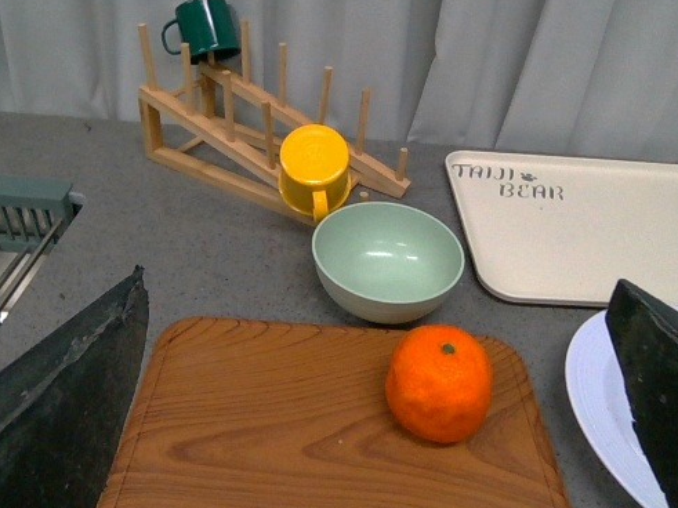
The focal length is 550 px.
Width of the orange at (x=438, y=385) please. roughly 6.8 cm
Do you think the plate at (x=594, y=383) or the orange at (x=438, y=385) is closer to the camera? Looks like the orange.
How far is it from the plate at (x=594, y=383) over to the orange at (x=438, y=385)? I get 15.0 cm.
